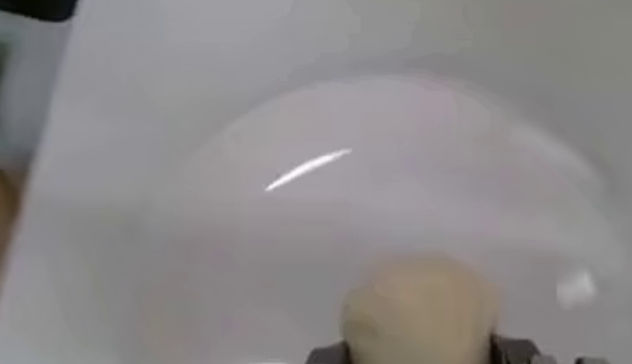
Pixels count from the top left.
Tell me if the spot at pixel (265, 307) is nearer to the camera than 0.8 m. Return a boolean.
true
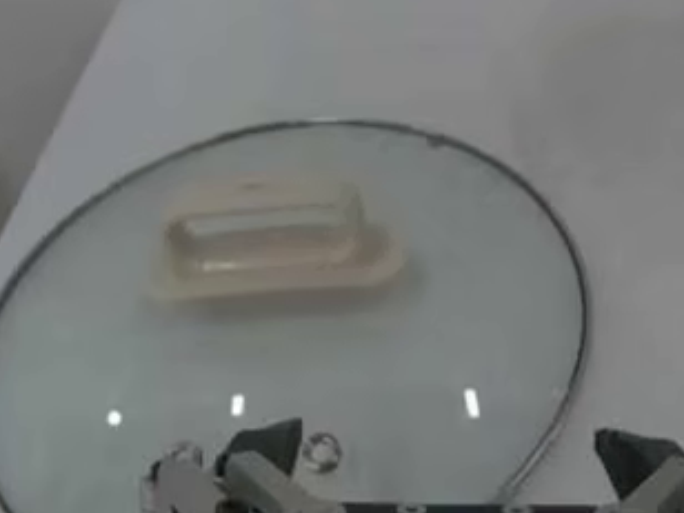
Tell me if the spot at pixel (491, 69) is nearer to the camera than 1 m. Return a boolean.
true
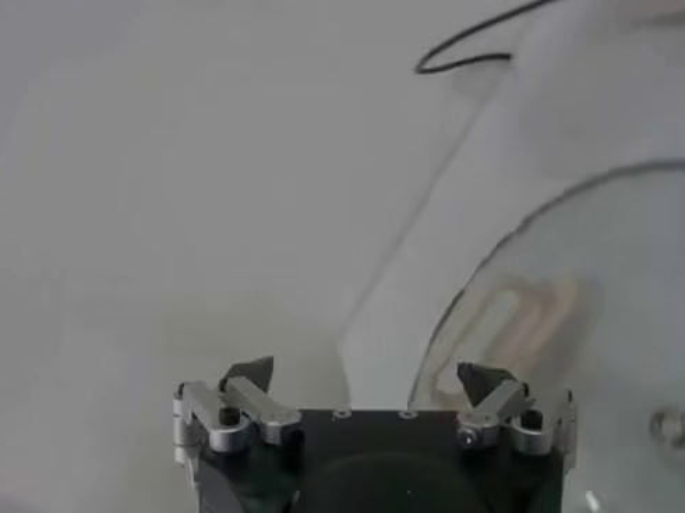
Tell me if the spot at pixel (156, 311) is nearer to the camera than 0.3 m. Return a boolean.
false
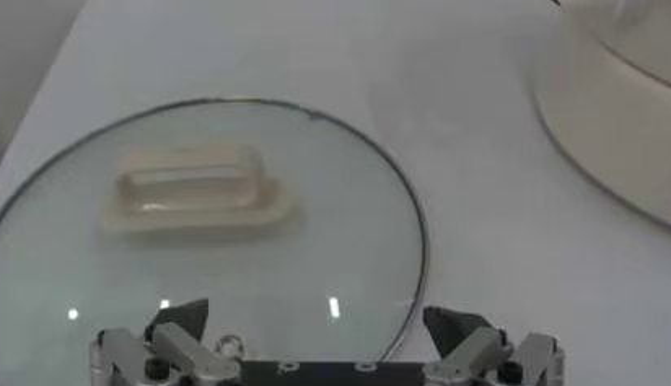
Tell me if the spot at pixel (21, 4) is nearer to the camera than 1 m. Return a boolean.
true
